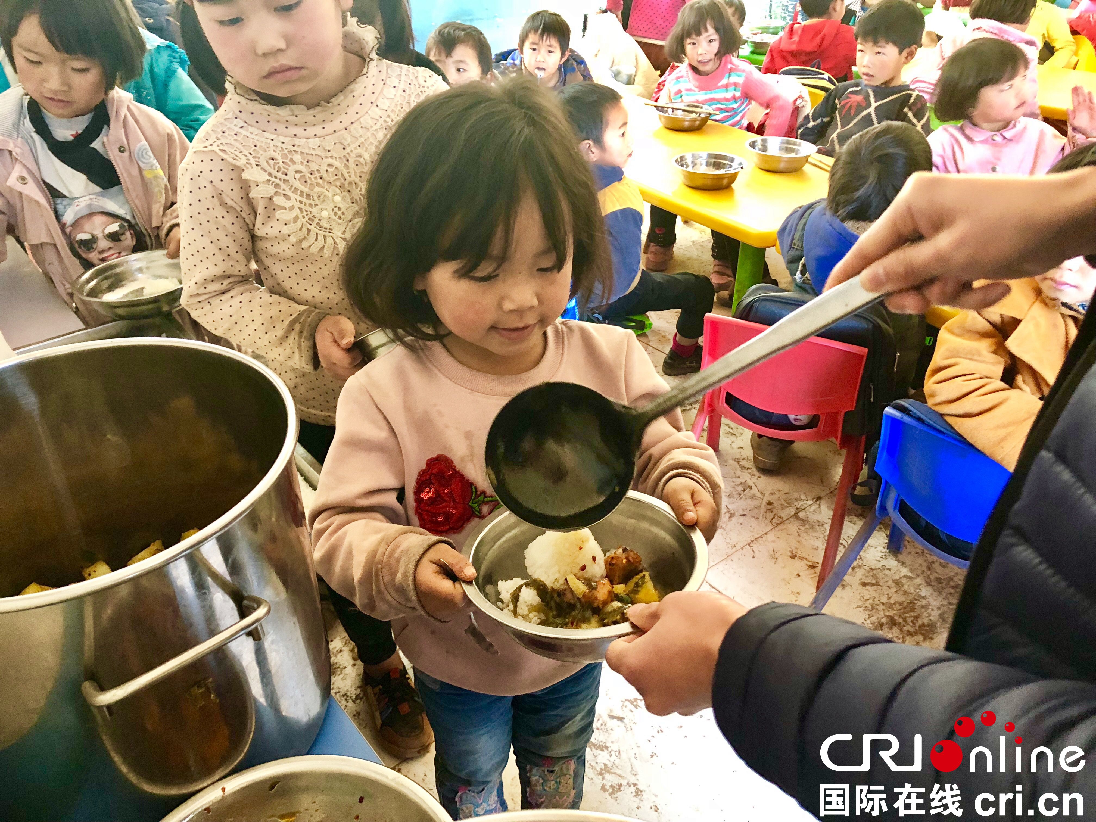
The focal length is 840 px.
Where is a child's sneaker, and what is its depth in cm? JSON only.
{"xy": [398, 712], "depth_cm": 103.8}
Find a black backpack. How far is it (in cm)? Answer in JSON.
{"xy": [840, 331], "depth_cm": 122.3}
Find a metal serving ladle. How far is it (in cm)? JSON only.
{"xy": [605, 435], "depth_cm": 62.8}
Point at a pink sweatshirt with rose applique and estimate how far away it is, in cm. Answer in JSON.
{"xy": [453, 488], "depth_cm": 66.2}
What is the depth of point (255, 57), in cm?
70.4
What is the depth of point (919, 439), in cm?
98.6
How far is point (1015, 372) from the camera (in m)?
1.148
